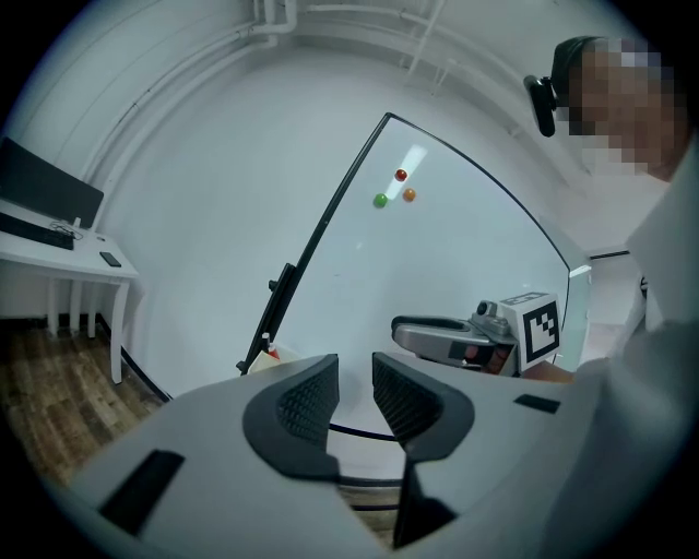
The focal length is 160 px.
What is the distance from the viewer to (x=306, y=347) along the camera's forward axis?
0.328 metres

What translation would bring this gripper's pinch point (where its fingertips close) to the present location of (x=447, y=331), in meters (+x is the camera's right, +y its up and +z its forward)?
(0.094, -0.005, 0.045)

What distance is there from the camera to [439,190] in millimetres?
390

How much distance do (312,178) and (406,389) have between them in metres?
0.428

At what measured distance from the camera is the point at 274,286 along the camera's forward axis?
0.324 meters

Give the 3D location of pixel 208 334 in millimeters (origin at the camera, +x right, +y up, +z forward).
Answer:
(-338, -139, 309)

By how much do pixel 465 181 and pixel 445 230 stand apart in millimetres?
210

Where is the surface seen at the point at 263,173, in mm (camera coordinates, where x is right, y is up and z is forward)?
(-218, 262, 349)

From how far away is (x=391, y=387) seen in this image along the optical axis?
88 mm

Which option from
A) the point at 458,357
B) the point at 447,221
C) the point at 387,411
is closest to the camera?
the point at 387,411

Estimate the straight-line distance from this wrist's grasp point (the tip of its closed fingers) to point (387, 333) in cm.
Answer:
25.6

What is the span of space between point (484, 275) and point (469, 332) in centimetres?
33.7

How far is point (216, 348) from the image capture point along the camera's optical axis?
0.308 m

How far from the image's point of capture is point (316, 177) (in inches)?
14.16

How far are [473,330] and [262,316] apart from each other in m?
0.362

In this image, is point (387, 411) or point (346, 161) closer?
point (387, 411)

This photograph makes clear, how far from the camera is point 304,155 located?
36.2cm

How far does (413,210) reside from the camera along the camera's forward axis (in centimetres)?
37.6

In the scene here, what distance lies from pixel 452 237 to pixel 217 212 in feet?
1.970

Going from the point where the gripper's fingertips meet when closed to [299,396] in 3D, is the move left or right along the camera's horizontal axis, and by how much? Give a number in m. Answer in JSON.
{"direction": "left", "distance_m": 0.033}

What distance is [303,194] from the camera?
353 mm

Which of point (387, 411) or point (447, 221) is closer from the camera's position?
point (387, 411)

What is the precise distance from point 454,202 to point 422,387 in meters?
0.490

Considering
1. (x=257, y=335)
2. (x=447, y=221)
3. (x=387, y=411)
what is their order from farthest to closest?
(x=447, y=221) → (x=257, y=335) → (x=387, y=411)

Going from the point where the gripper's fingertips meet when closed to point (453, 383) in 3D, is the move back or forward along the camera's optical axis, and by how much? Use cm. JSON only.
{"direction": "back", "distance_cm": 4.9}

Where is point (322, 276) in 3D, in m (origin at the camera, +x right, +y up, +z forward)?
(-0.058, -0.001, 0.343)

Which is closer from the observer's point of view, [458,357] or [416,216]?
[458,357]
